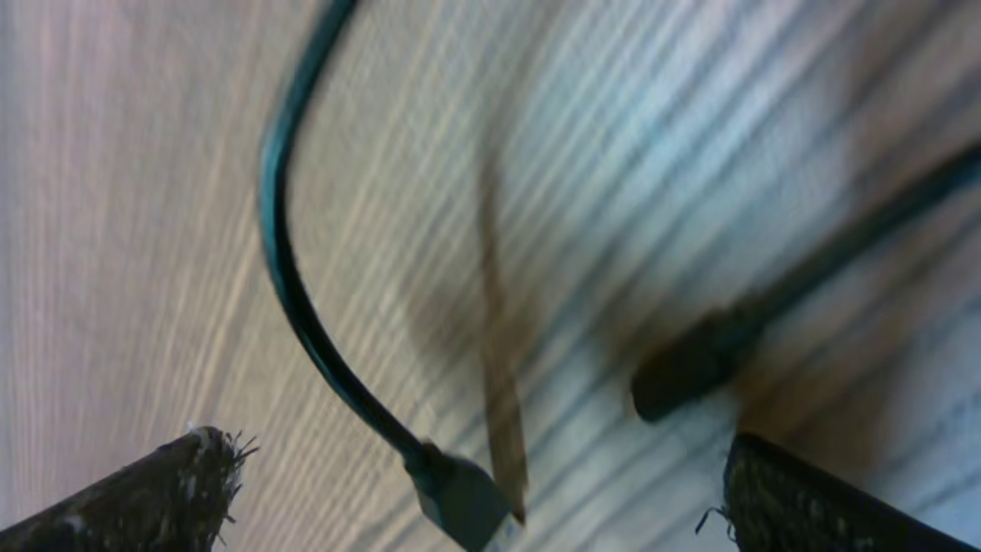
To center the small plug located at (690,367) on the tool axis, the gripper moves 4.2 cm to the right and 1.1 cm up.
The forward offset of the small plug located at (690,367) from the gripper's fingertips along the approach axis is 1.3 cm.
